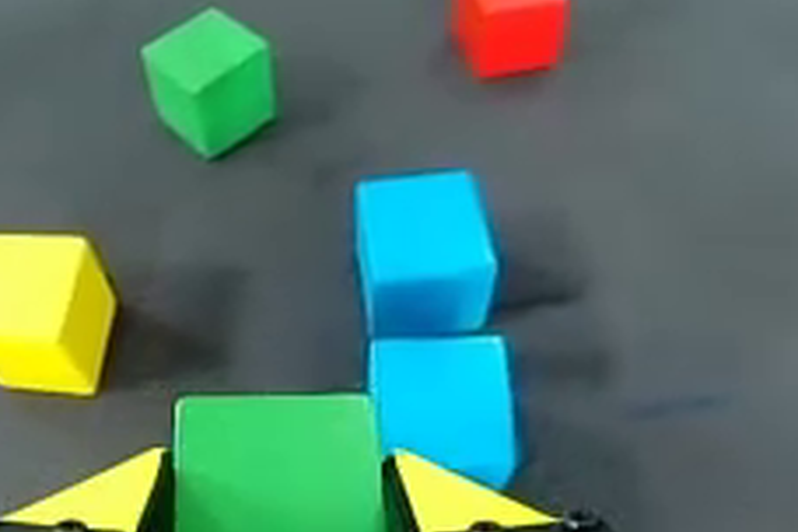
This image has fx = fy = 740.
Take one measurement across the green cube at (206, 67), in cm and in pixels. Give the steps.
Physical span ≈ 4.2 cm
Edge pixels: (183, 27), (248, 139)
Span in the image = √((248 − 183)² + (139 − 27)²) = 129 px
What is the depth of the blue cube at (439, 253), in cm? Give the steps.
Physical span ≈ 3.2 cm
Edge pixels: (358, 263), (490, 247)
Span in the image = √((490 − 358)² + (263 − 247)²) = 133 px
Depth = focal length × physical span / span in the image = 740 × 3.2 / 133 = 17.8 cm
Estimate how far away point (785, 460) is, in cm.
15.4
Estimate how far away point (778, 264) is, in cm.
19.3
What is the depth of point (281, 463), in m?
0.099
